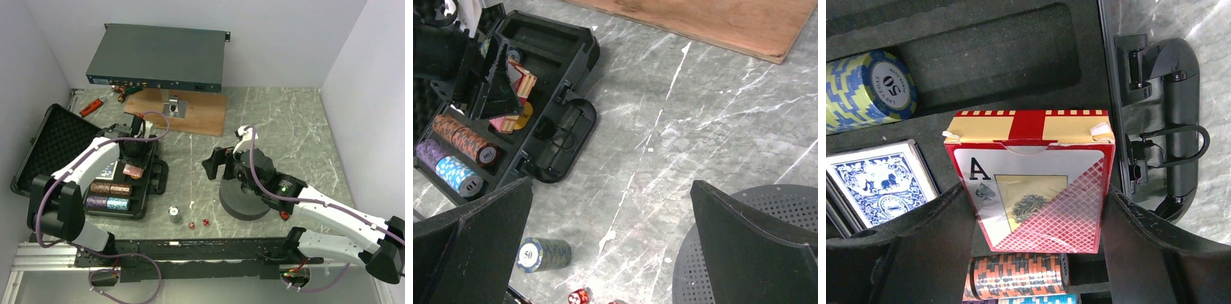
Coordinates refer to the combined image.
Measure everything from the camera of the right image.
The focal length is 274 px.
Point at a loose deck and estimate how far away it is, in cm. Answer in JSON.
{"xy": [880, 180], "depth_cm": 17.7}
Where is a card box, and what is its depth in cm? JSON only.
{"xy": [1034, 184], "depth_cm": 11.8}
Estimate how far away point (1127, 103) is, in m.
0.151
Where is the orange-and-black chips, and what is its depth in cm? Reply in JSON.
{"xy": [1015, 276], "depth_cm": 19.8}
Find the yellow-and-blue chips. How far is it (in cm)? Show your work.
Pixel: (845, 94)
Opposite edges: (840, 59), (854, 129)
Apparent span = √((854 − 840)² + (129 − 59)²) = 71 px
Real span ≈ 3.9 cm
Depth = focal length × real span / apparent span = 274 × 3.9 / 71 = 15.1 cm
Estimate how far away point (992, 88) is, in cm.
17.2
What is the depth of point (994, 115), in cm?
11.5
